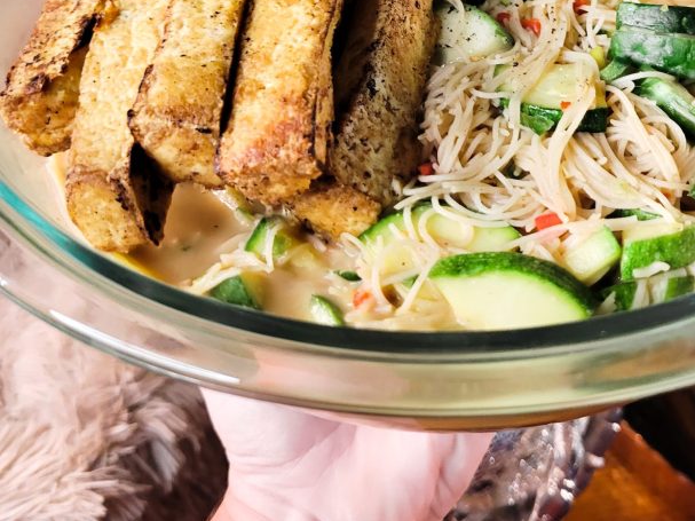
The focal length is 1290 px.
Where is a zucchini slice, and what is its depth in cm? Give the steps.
Position in the image: (508, 291)
Endpoints: (429, 277), (592, 301)
Size in pixels = sqrt((592 - 429)^2 + (301 - 277)^2) = 165 px
True size ≈ 4.6 cm
Distance = focal length * true size / size in pixels = 1290 * 4.6 / 165 = 36.0 cm
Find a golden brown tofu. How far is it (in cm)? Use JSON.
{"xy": [294, 24], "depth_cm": 38.7}
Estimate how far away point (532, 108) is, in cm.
41.3
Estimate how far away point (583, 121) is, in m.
0.413
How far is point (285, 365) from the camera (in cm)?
31.9
